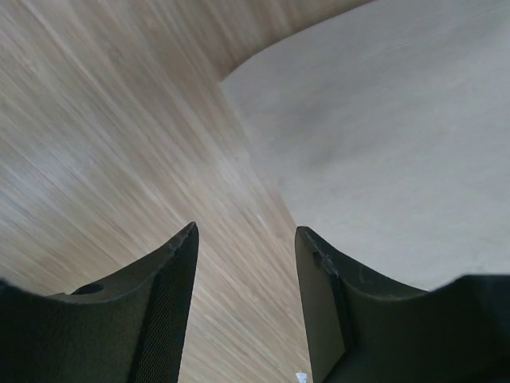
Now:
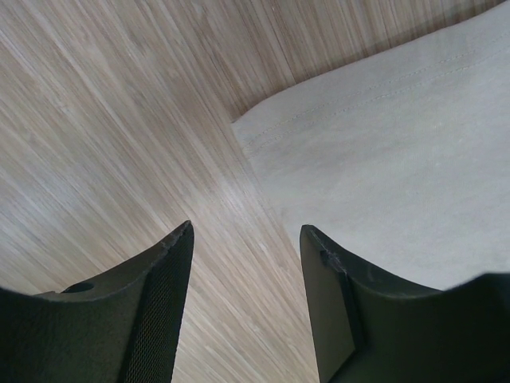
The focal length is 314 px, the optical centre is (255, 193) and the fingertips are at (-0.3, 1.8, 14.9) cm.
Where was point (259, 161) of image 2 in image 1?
[252, 125]
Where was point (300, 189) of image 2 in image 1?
[298, 156]
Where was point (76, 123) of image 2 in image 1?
[49, 84]
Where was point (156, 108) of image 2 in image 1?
[135, 66]
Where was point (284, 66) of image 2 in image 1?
[278, 13]
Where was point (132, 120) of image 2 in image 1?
[110, 80]
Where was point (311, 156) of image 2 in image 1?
[310, 119]
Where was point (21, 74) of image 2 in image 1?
out of view
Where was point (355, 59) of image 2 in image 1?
[362, 2]
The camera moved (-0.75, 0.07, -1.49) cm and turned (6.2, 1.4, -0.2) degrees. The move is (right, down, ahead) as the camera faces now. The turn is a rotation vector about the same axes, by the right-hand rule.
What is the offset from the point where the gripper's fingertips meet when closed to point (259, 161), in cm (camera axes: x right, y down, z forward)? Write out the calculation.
Match in image 1: (252, 125)
Lens distortion: small
Corrected for the turn = (252, 125) rotated by (-6.2, -1.4, 0.2) degrees = (245, 160)
Shift in x = 245 - 259 = -14 px
Pixels from centre = 245 - 255 = -10 px
Depth = (focal length * move right - pixels from centre * move ahead) / shift = (314 * (-0.75) - (-10) * (-1.49)) / (-14) = (-235.5 - 14.9) / (-14) = -250.4 / (-14) = 17.9 cm
Right of the camera = (x - centre x) * depth / focal length = (259 - 255) * 17.9 / 314 = 0.2 cm
Down from the camera = (y - centre y) * depth / focal length = (161 - 193) * 17.9 / 314 = -1.8 cm
From the fingertips = (right, down, depth) - fingertips = (0.2, -1.8, 17.9) - (-0.3, 1.8, 14.9) = (0.5, -3.6, 3.0) cm
Would the fingertips close on that exact spot? no
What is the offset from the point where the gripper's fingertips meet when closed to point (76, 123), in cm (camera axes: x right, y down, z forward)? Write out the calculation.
Match in image 1: (49, 84)
Lens distortion: small
Corrected for the turn = (49, 84) rotated by (-6.2, -1.4, 0.2) degrees = (45, 119)
Shift in x = 45 - 76 = -31 px
Pixels from centre = 45 - 255 = -210 px
Depth = (focal length * move right - pixels from centre * move ahead) / shift = (314 * (-0.75) - (-210) * (-1.49)) / (-31) = (-235.5 - 312.9) / (-31) = -548.4 / (-31) = 17.7 cm
Right of the camera = (x - centre x) * depth / focal length = (76 - 255) * 17.7 / 314 = -10.1 cm
Down from the camera = (y - centre y) * depth / focal length = (123 - 193) * 17.7 / 314 = -3.9 cm
From the fingertips = (right, down, depth) - fingertips = (-10.1, -3.9, 17.7) - (-0.3, 1.8, 14.9) = (-9.8, -5.7, 2.8) cm
Would the fingertips close on that exact spot? no
